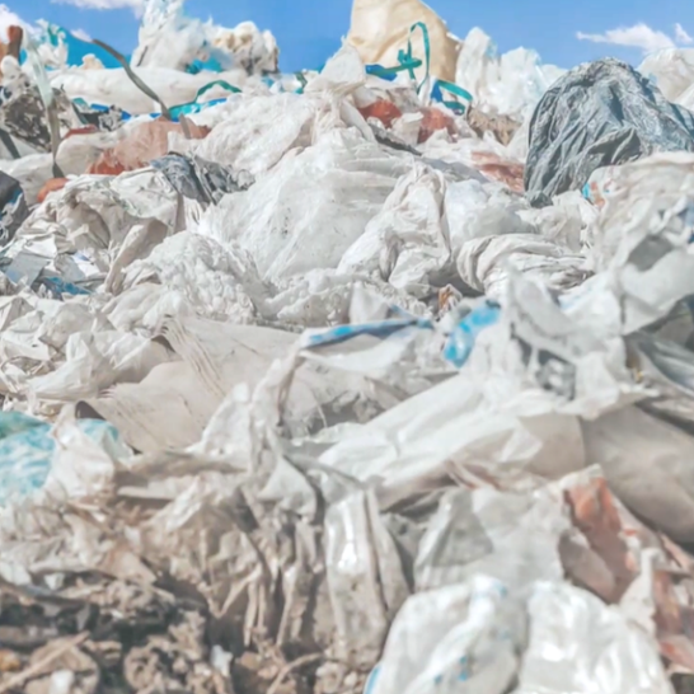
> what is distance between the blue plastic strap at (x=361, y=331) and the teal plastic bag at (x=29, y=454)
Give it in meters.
~0.48 meters
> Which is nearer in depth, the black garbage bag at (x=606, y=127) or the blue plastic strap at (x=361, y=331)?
the blue plastic strap
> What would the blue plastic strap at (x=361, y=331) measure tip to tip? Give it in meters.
~0.18 meters
